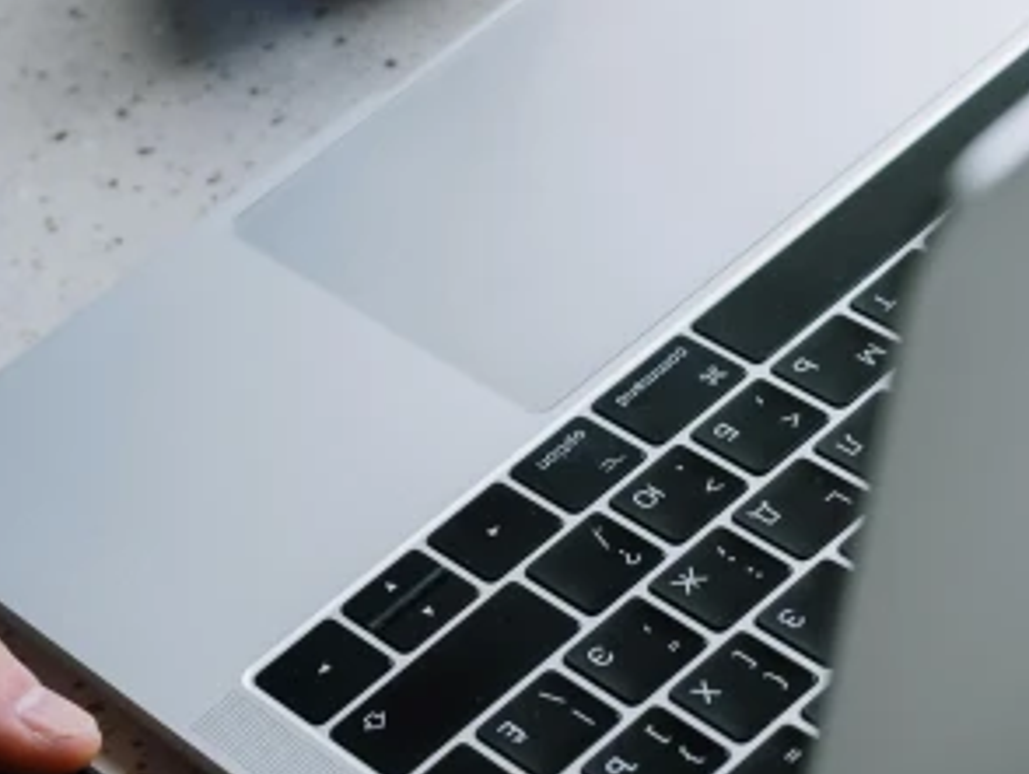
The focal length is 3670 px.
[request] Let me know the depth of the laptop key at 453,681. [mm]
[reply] Close to 552 millimeters.
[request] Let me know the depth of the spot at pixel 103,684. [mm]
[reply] Close to 577 millimeters.
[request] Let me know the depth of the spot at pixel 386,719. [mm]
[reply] Close to 552 millimeters.
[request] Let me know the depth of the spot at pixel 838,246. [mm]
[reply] Close to 608 millimeters.
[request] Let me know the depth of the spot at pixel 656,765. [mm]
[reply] Close to 533 millimeters.
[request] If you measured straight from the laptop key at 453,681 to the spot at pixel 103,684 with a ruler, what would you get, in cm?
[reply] approx 6.0 centimeters
